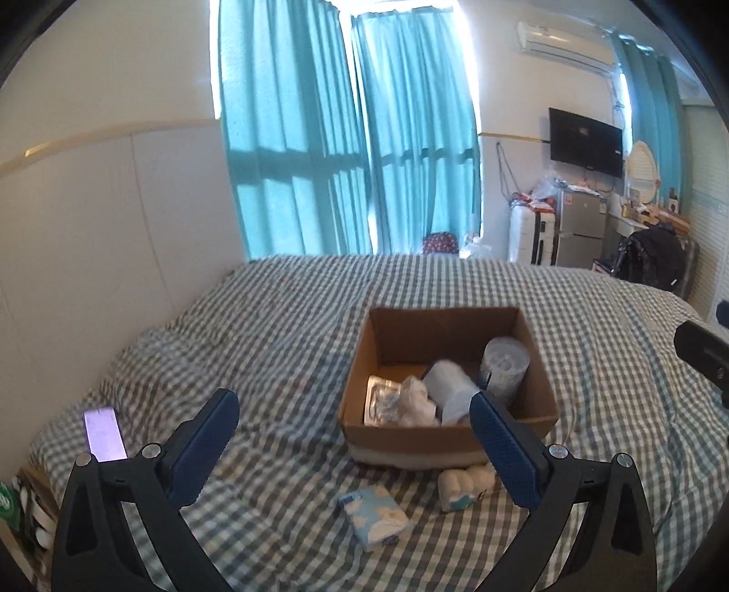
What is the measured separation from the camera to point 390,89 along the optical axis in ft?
5.715

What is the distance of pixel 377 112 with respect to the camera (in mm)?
1858

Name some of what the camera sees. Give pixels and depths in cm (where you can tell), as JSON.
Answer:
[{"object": "small white-blue packet", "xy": [376, 518], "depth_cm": 21.9}, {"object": "white canister", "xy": [504, 364], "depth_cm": 29.2}, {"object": "foil pack", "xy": [381, 399], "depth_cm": 34.0}, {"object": "pale bottle", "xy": [449, 387], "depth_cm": 31.4}, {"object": "suitcase", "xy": [531, 235], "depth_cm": 154.6}, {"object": "wall TV", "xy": [586, 141]}]

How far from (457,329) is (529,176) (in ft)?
6.787

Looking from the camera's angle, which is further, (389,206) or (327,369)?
(389,206)

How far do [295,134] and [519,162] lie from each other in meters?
1.664

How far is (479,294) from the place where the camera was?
537mm

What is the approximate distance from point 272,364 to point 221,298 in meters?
0.302

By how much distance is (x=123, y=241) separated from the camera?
1.491ft

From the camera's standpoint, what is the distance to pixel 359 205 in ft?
6.600

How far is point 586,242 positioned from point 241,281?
82.16 inches

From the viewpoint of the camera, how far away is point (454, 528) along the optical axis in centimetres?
20.7

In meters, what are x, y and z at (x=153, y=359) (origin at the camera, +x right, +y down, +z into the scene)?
(-0.374, 0.089, 0.423)

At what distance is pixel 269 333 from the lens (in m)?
0.536

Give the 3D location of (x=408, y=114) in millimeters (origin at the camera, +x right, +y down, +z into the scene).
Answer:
(449, -1596, 1832)

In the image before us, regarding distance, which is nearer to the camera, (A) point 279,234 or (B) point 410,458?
(B) point 410,458

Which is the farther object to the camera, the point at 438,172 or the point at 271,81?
the point at 438,172

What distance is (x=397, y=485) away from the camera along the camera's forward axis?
0.273 m
